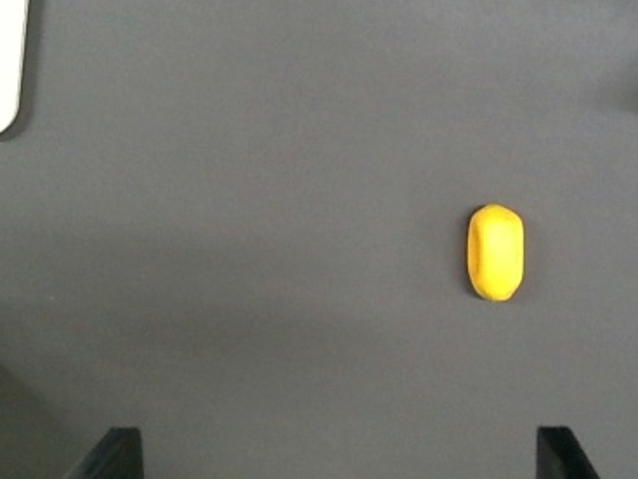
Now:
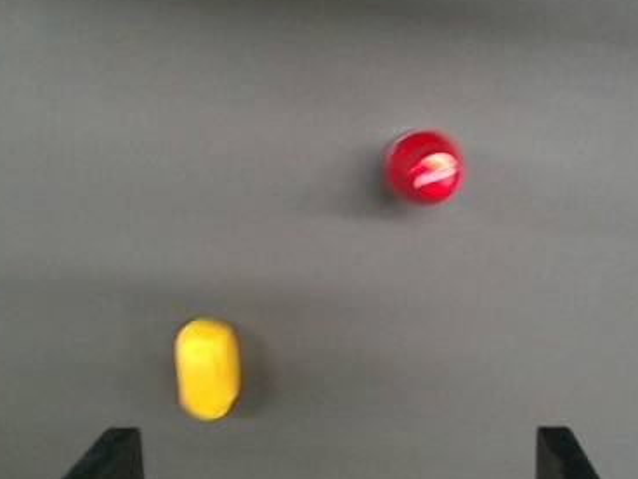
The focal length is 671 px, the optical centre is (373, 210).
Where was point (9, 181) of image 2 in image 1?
[313, 56]
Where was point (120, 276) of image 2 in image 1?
[413, 157]
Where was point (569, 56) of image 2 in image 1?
out of view
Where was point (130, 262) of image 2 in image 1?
[425, 144]
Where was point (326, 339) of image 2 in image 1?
[604, 230]
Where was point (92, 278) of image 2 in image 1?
[386, 158]
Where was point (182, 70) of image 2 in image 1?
out of view
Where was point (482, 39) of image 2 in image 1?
out of view
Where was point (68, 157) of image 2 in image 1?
[374, 35]
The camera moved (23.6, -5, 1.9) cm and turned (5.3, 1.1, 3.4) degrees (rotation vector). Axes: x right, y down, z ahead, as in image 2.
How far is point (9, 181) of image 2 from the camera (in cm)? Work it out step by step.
Same point in image 1: (313, 56)
Lens distortion: small
Corrected for the turn = (313, 56) rotated by (-5.3, -1.1, -3.4) degrees = (294, 124)
Parallax in x = 294 − 9 = 285 px
Pixels from centre = 294 − 373 = -79 px
Depth = (focal length × move right − pixels from centre × move ahead) / parallax = (671 × 23.6 − (-79) × 1.9) / 285 = (15835.6 − (-150.1)) / 285 = 15985.7 / 285 = 56.1 cm
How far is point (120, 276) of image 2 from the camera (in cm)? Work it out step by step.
Same point in image 1: (413, 157)
Lens distortion: small
Corrected for the turn = (413, 157) rotated by (-5.3, -1.1, -3.4) degrees = (399, 217)
Parallax in x = 399 − 120 = 279 px
Pixels from centre = 399 − 373 = 26 px
Depth = (focal length × move right − pixels from centre × move ahead) / parallax = (671 × 23.6 − 26 × 1.9) / 279 = (15835.6 − 49.4) / 279 = 15786.2 / 279 = 56.6 cm
